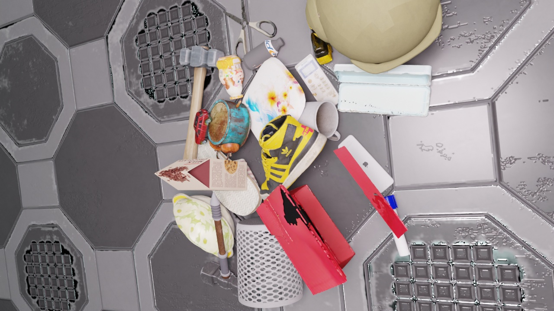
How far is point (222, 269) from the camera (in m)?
0.97
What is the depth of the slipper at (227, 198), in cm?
104.3
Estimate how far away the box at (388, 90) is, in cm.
84.5
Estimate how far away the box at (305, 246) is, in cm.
79.5
